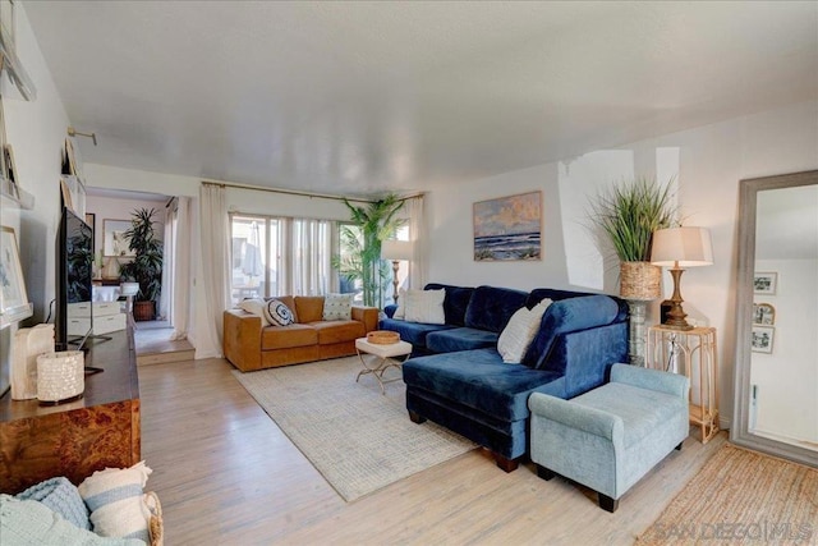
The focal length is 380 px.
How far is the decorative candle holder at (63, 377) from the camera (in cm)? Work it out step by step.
Endpoints: (59, 351), (59, 404)
Actual size ~ 18.1 cm
Apparent size = 404 - 351 = 53 px
Distance = focal length * actual size / apparent size = 380 * 18.1 / 53 = 129.8 cm
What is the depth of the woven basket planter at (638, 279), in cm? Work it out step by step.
Endpoints: (619, 281), (662, 281)
Actual size ~ 33.2 cm
Apparent size = 662 - 619 = 43 px
Distance = focal length * actual size / apparent size = 380 * 33.2 / 43 = 293.4 cm
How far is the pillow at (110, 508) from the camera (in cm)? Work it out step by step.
Endpoints: (143, 461), (143, 542)
Actual size ~ 25.8 cm
Apparent size = 542 - 461 = 81 px
Distance = focal length * actual size / apparent size = 380 * 25.8 / 81 = 121.0 cm
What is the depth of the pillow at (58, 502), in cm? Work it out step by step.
Endpoints: (17, 494), (91, 529)
Actual size ~ 23.7 cm
Apparent size = sqrt((91 - 17)**2 + (529 - 494)**2) = 82 px
Distance = focal length * actual size / apparent size = 380 * 23.7 / 82 = 109.8 cm
